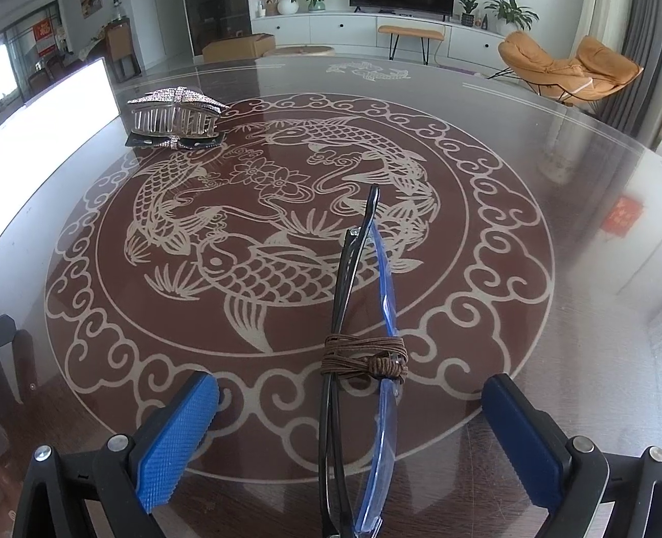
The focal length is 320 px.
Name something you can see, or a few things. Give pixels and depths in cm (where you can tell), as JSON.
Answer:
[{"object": "folded glasses", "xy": [358, 379]}, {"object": "table", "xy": [573, 241], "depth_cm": 15.7}]

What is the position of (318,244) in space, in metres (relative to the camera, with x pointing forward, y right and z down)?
(0.160, -0.006, -0.012)

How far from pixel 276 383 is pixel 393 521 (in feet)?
0.225

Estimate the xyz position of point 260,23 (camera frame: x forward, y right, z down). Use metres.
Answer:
(2.244, -0.694, -2.309)

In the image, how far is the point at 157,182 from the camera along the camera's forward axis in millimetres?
211

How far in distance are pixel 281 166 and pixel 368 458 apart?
0.602 ft

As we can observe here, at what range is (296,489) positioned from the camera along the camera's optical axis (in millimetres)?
89

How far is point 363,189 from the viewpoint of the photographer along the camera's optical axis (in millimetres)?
187

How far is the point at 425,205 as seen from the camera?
0.177 m

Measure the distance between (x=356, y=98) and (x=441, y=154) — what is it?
5.13 inches

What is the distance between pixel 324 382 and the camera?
0.113 m

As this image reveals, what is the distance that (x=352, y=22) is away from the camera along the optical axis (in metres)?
2.033

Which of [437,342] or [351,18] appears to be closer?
[437,342]

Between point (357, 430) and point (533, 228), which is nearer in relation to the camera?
point (357, 430)

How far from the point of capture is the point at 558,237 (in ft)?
0.524

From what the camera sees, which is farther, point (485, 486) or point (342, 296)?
point (342, 296)

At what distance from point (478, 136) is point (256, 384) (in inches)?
10.09

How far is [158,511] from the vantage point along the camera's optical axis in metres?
0.080
